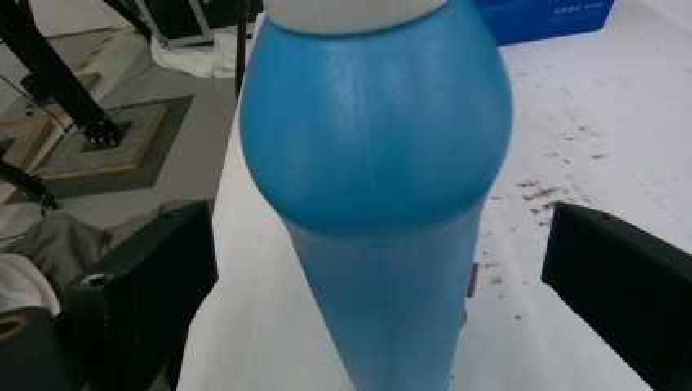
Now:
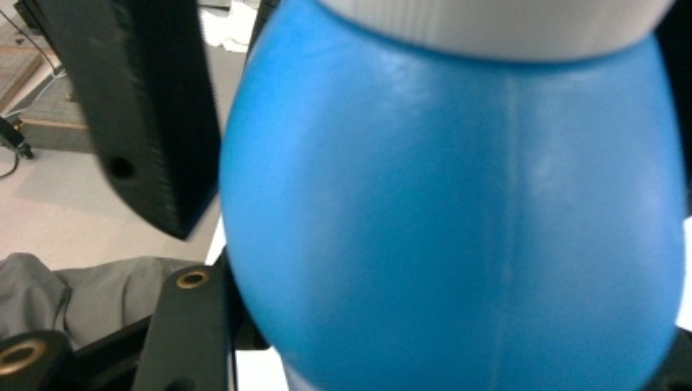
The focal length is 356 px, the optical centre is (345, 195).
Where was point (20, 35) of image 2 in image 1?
[29, 108]
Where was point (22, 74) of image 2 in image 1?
[36, 139]
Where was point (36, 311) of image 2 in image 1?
[81, 244]
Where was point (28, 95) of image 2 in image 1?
[45, 155]
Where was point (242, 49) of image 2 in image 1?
[231, 74]
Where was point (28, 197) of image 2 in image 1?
hidden
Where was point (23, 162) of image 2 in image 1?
[49, 212]
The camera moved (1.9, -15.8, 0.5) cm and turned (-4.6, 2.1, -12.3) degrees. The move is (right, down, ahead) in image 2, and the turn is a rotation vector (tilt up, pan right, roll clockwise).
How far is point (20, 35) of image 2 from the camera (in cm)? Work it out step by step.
In image 1: (29, 108)
Lens distortion: small
Without the rotation = (29, 108) rotated by (4.6, -2.1, 12.3) degrees = (25, 2)
Parallax in y = 2 − 35 = -33 px
Pixels from centre = 2 − 195 = -193 px
Depth = (focal length × move down − pixels from centre × move ahead) / parallax = (356 × (-15.8) − (-193) × 0.5) / (-33) = (-5624.8 − (-96.5)) / (-33) = -5528.3 / (-33) = 167.5 cm
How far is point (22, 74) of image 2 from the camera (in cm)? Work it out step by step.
In image 1: (36, 139)
Lens distortion: small
Without the rotation = (36, 139) rotated by (4.6, -2.1, 12.3) degrees = (28, 37)
Parallax in y = 37 − 74 = -37 px
Pixels from centre = 37 − 195 = -158 px
Depth = (focal length × move down − pixels from centre × move ahead) / parallax = (356 × (-15.8) − (-158) × 0.5) / (-37) = (-5624.8 − (-79)) / (-37) = -5545.8 / (-37) = 149.9 cm
